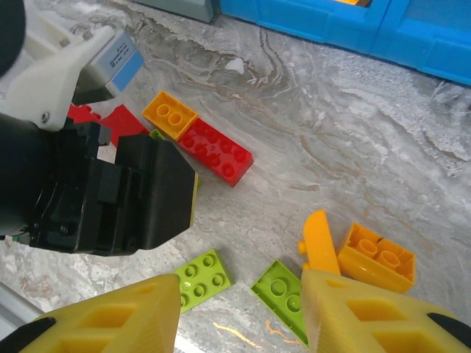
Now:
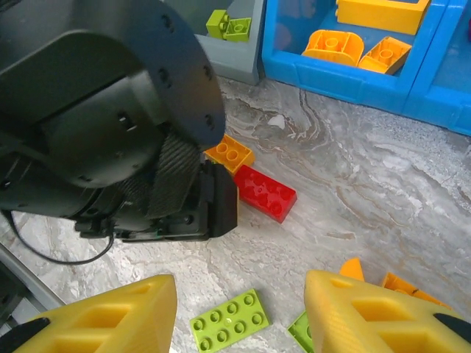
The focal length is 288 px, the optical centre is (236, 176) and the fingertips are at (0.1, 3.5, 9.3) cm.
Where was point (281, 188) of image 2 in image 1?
[235, 148]
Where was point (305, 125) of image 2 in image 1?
[267, 69]
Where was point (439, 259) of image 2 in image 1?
[403, 206]
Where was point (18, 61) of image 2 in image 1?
out of view
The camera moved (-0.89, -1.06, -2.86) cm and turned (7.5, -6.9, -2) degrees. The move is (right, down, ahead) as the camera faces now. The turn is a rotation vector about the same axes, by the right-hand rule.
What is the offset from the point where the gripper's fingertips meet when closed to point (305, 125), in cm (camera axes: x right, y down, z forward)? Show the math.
Match in image 1: (267, 69)
Lens distortion: small
Without the rotation = (267, 69) rotated by (-7.5, 6.9, 2) degrees = (304, 110)
Disparity in y = 110 - 125 = -15 px
Pixels from centre = 110 - 176 = -66 px
Depth = (focal length × move down - pixels from centre × move ahead) / disparity = (288 × (-1.06) - (-66) × (-2.86)) / (-15) = (-305.28 - 188.76) / (-15) = -494.04 / (-15) = 32.9 cm
Right of the camera = (x - centre x) × depth / focal length = (305 - 236) × 32.9 / 288 = 7.9 cm
Down from the camera = (y - centre y) × depth / focal length = (125 - 176) × 32.9 / 288 = -5.8 cm
From the fingertips = (right, down, depth) - fingertips = (7.9, -5.8, 32.9) - (0.1, 3.5, 9.3) = (7.8, -9.3, 23.6) cm
Between the fingers? no
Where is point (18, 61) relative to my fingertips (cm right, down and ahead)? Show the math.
Match in image 1: out of view, so can't triangulate
Estimated depth ≈ 7.6 cm
Right of the camera = (x - centre x) × depth / focal length = (18 - 236) × 7.6 / 288 = -5.8 cm
Down from the camera = (y - centre y) × depth / focal length = (61 - 176) × 7.6 / 288 = -3.0 cm
From the fingertips = (right, down, depth) - fingertips = (-5.8, -3.0, 7.6) - (0.1, 3.5, 9.3) = (-5.9, -6.5, -1.7) cm
Between the fingers? no
